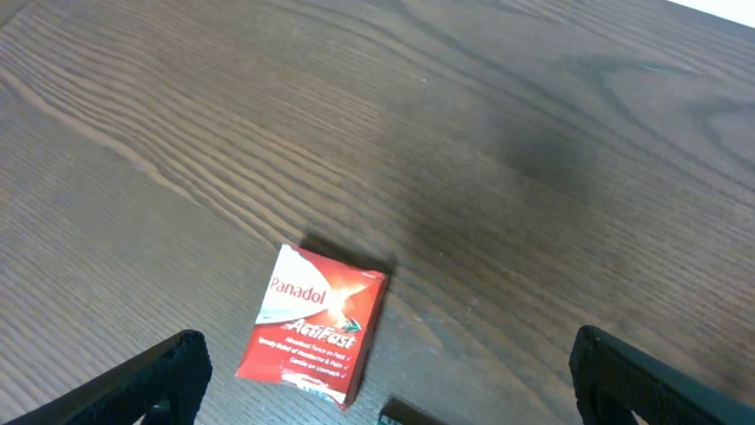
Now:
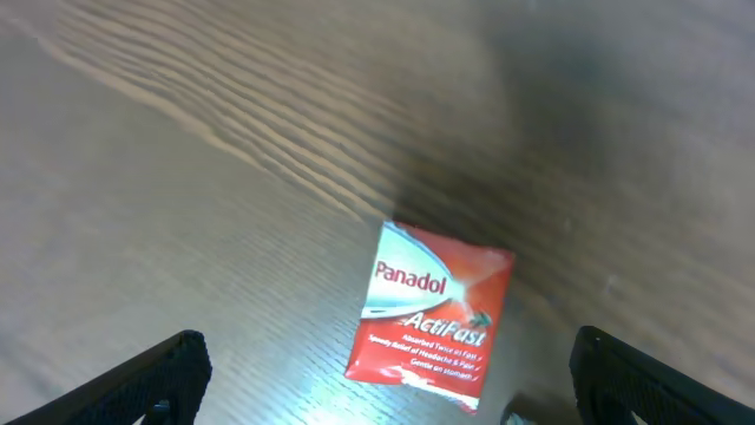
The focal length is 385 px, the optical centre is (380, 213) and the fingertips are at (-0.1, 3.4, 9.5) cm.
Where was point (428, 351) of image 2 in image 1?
[305, 351]
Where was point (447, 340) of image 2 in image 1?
[322, 342]
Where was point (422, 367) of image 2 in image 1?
[299, 365]
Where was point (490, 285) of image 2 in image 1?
[361, 298]
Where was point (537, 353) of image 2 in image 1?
[409, 361]
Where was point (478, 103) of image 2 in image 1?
[378, 157]
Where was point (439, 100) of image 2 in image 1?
[347, 153]
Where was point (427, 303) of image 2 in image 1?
[308, 311]
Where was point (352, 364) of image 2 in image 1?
[243, 363]
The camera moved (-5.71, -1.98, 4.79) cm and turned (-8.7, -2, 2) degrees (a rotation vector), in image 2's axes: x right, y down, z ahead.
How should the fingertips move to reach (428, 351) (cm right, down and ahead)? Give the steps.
In image 1: (305, 351)
Lens distortion: small
With the camera's turn undone = (305, 351) rotated by (8.7, 2, -2) degrees = (325, 290)
Parallax in x = 325 - 428 = -103 px
Pixels from centre = 325 - 380 = -55 px
Depth = (focal length * move right - pixels from centre * move ahead) / parallax = (385 * (-5.71) - (-55) * 4.79) / (-103) = (-2198.35 - (-263.45)) / (-103) = -1934.9 / (-103) = 18.8 cm
Right of the camera = (x - centre x) * depth / focal length = (428 - 380) * 18.8 / 385 = 2.3 cm
Down from the camera = (y - centre y) * depth / focal length = (351 - 213) * 18.8 / 385 = 6.7 cm
From the fingertips = (right, down, depth) - fingertips = (2.3, 6.7, 18.8) - (-0.1, 3.4, 9.5) = (2.4, 3.3, 9.3) cm
Between the fingers? no
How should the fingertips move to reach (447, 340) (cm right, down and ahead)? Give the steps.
In image 1: (322, 342)
Lens distortion: small
With the camera's turn undone = (322, 342) rotated by (8.7, 2, -2) degrees = (341, 281)
Parallax in x = 341 - 447 = -106 px
Pixels from centre = 341 - 380 = -39 px
Depth = (focal length * move right - pixels from centre * move ahead) / parallax = (385 * (-5.71) - (-39) * 4.79) / (-106) = (-2198.35 - (-186.81)) / (-106) = -2011.54 / (-106) = 19.0 cm
Right of the camera = (x - centre x) * depth / focal length = (447 - 380) * 19.0 / 385 = 3.3 cm
Down from the camera = (y - centre y) * depth / focal length = (340 - 213) * 19.0 / 385 = 6.3 cm
From the fingertips = (right, down, depth) - fingertips = (3.3, 6.3, 19.0) - (-0.1, 3.4, 9.5) = (3.4, 2.9, 9.5) cm
Between the fingers? no
